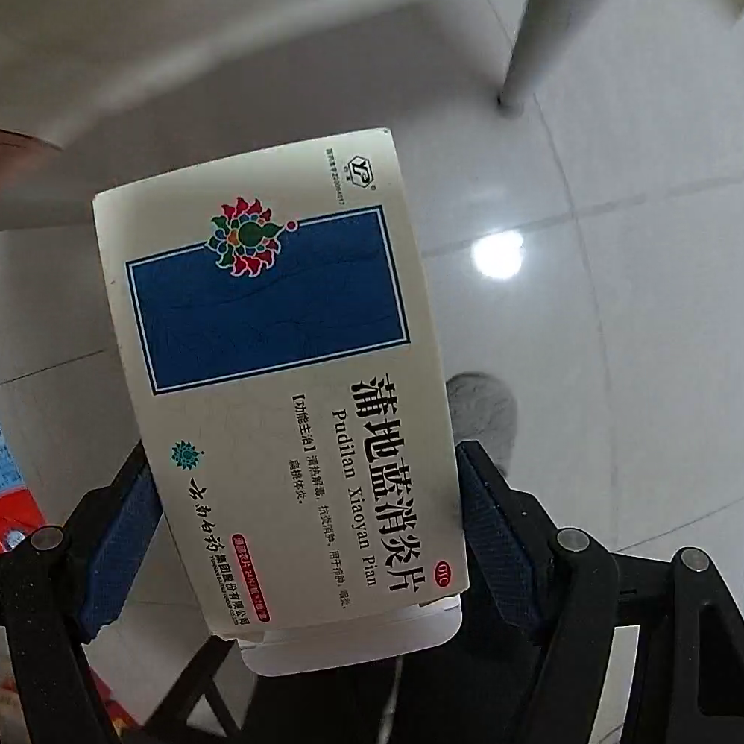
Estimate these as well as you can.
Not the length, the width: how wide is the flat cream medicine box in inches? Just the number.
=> 2.8
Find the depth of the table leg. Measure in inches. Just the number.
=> 13.0
